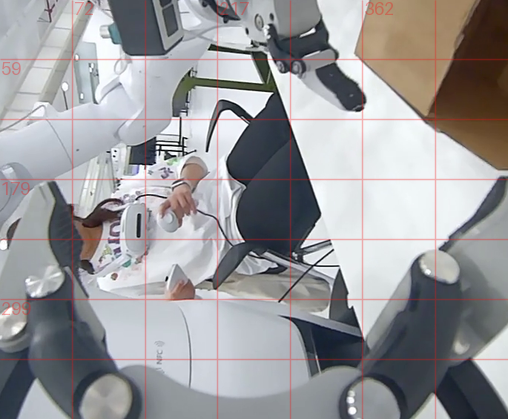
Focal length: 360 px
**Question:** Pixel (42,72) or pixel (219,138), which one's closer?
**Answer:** Pixel (219,138).

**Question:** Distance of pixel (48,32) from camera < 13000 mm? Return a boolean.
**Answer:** True

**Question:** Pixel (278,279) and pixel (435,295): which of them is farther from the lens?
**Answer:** Pixel (278,279).

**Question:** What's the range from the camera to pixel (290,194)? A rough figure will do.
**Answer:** About 825 mm.

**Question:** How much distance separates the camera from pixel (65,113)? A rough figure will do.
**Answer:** About 518 mm.

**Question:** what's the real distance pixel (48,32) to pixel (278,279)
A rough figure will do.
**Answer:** About 6281 mm.

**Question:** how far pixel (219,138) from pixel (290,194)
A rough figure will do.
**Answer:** About 429 mm.

